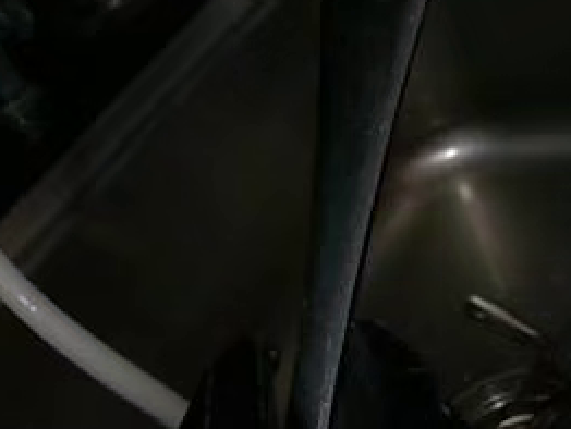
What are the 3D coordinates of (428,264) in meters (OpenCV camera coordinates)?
(0.097, 0.034, 0.610)

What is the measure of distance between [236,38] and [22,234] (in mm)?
190

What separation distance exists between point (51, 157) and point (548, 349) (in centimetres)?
31.0

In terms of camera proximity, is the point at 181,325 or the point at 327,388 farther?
the point at 181,325

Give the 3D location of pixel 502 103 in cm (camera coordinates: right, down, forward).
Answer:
(15.0, -7.8, 62.4)

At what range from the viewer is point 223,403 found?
93mm

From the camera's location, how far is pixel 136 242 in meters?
0.497

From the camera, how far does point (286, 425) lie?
97mm

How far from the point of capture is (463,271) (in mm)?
600

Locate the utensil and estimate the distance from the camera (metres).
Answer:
[365, 48], 0.112 metres

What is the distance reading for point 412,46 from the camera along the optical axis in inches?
4.29

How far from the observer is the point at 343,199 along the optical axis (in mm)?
106

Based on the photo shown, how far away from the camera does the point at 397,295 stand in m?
0.599

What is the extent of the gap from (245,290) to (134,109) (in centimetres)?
13.5

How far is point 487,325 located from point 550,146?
0.455 ft

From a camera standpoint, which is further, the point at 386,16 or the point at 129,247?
the point at 129,247

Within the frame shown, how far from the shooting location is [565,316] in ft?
1.780

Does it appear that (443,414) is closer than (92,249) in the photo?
Yes
